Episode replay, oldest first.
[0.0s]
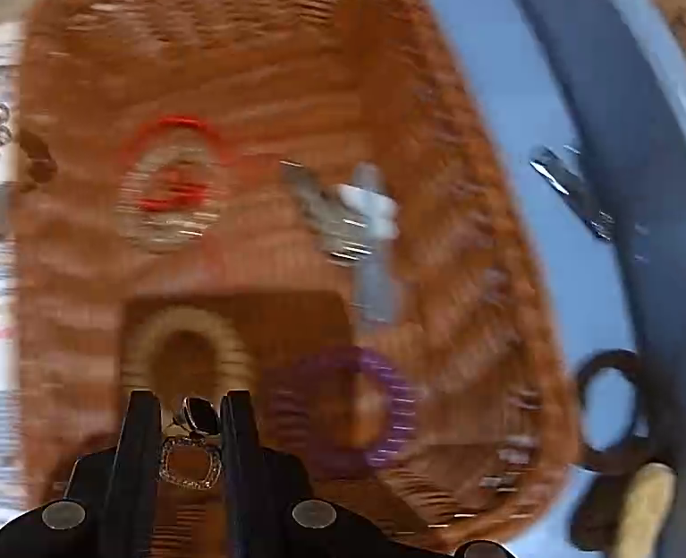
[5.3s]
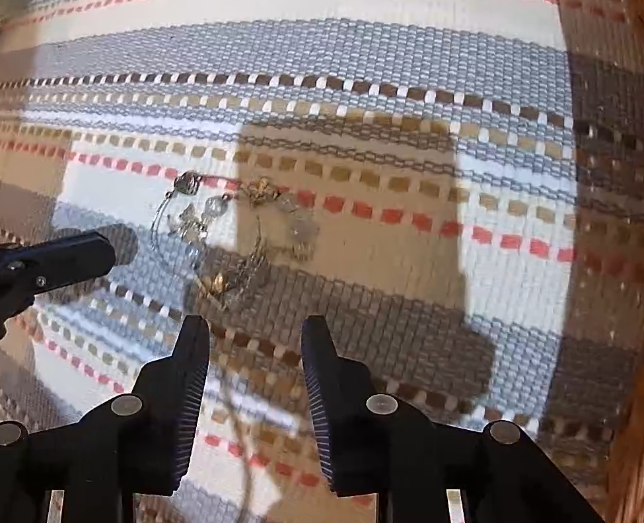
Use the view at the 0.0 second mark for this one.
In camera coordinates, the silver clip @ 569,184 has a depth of 0.263m.
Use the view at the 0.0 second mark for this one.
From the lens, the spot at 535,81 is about 0.286m away.
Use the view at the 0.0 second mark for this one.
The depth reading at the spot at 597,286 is 0.249m.
